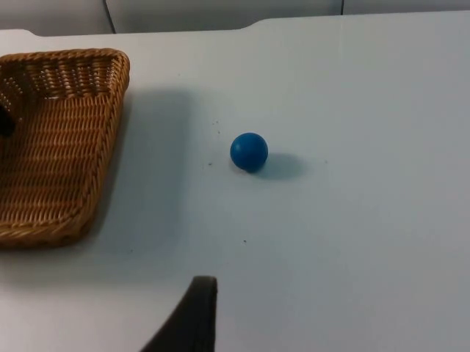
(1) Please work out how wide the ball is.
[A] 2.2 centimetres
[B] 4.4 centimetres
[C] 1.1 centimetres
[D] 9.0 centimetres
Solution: B
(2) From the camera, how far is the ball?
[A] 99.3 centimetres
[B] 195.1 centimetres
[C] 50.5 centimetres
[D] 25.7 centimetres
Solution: C
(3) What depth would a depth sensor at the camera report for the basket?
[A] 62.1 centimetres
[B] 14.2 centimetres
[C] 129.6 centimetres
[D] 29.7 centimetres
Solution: A
